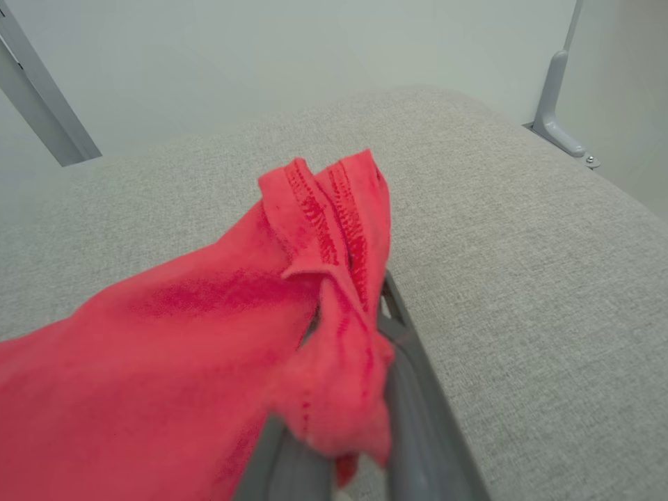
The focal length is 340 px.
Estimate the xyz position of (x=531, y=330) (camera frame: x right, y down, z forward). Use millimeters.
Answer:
(95, 38, 159)

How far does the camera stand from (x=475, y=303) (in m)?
0.17

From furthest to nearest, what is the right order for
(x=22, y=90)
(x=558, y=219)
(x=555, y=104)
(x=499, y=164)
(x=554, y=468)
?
(x=555, y=104), (x=22, y=90), (x=499, y=164), (x=558, y=219), (x=554, y=468)

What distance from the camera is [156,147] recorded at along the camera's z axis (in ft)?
1.12

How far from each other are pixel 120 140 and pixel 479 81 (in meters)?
0.72

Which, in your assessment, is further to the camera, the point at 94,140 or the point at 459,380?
the point at 94,140

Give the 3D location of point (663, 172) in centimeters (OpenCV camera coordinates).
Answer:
(66.3, -15.8, 64.2)

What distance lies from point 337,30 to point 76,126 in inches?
18.59

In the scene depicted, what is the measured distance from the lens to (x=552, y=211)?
215 mm

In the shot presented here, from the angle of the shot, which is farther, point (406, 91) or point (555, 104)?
point (555, 104)

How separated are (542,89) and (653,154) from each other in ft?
0.91

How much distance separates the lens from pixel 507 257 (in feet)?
0.63

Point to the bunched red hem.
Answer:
[333, 208]

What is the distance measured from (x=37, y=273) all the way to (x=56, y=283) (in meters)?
0.02

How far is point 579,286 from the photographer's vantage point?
0.567ft

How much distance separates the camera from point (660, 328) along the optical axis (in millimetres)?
151

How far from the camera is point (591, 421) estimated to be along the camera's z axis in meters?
0.13

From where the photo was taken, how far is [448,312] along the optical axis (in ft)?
0.56
